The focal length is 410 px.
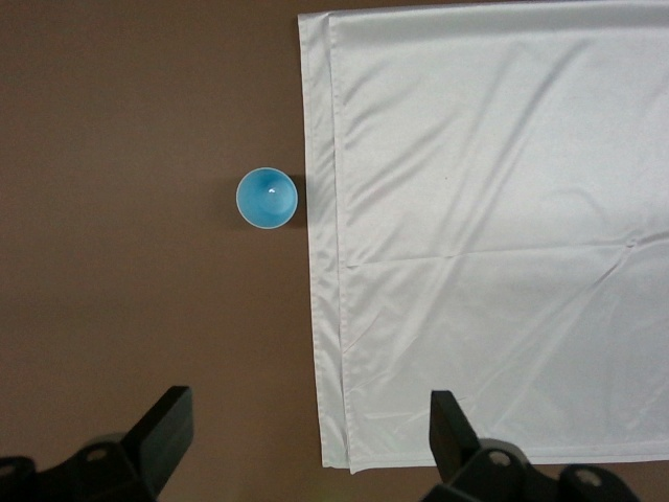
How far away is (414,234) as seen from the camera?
0.599m

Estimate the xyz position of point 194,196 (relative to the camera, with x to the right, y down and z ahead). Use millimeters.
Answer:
(-207, -86, 587)

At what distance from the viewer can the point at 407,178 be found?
585 mm

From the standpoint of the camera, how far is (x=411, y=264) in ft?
1.989

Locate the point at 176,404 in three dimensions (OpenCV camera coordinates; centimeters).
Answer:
(-5.5, 5.0, 13.6)

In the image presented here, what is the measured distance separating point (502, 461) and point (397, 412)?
582 mm

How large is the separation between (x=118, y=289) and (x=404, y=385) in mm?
463

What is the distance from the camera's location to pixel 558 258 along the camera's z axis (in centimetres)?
60.7

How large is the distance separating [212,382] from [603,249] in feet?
2.078

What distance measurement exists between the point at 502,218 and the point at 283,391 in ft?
1.402

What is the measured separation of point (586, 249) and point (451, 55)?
34.8cm

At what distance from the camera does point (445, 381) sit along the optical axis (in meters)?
0.638

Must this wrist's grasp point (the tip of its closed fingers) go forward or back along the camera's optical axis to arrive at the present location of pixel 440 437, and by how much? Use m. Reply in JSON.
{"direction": "back", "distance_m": 0.030}

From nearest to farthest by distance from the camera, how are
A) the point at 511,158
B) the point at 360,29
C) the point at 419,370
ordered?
the point at 360,29
the point at 511,158
the point at 419,370

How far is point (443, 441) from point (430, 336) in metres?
0.511

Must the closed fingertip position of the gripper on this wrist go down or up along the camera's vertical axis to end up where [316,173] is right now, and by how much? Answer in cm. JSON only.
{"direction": "up", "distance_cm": 18.1}

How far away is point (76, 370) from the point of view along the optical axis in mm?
629

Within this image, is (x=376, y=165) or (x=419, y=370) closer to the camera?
(x=376, y=165)

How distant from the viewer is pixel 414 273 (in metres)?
0.609

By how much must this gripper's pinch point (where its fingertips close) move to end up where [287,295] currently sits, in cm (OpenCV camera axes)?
(-6.5, -0.2, 44.9)

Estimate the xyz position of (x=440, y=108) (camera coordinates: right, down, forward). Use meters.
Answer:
(0.145, -0.208, 0.569)

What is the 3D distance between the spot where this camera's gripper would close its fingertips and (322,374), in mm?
487

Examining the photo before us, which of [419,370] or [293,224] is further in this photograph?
[419,370]

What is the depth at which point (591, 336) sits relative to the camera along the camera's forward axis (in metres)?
0.628

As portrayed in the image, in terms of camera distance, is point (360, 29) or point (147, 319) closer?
point (360, 29)

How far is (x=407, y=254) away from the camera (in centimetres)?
60.4

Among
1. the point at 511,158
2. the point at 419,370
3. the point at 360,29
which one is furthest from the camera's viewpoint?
the point at 419,370
